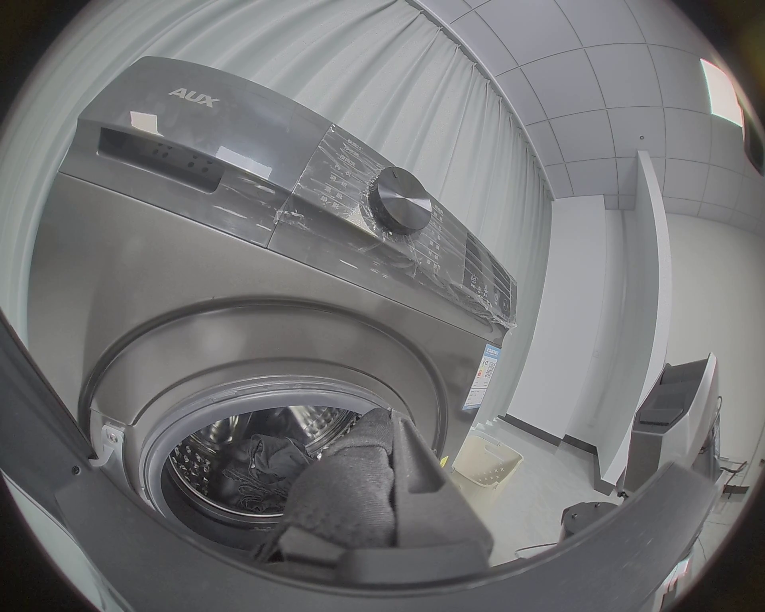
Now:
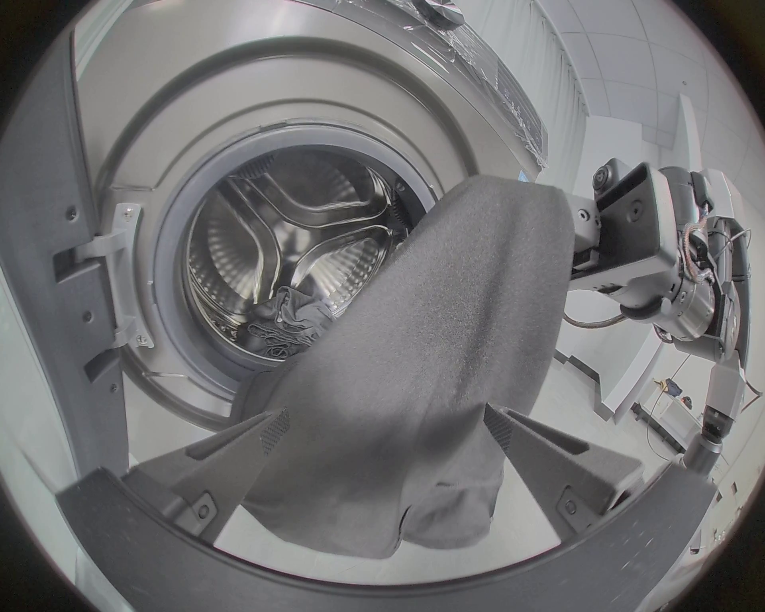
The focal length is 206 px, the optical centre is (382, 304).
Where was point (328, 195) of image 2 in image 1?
hidden
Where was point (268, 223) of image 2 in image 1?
hidden
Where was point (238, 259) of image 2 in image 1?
hidden
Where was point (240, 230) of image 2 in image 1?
hidden
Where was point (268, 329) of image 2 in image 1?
[242, 477]
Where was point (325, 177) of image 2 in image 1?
hidden
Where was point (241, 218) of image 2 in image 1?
hidden
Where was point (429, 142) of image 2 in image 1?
[388, 367]
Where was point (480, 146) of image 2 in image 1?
[442, 351]
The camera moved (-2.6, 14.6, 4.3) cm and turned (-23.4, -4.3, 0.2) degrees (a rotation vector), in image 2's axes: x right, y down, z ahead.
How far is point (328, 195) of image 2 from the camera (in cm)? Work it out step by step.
Same point in image 1: hidden, so can't triangulate
Depth by eye ≈ 41.8 cm
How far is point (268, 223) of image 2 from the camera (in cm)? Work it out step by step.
Same point in image 1: hidden, so can't triangulate
Depth by eye ≈ 37.7 cm
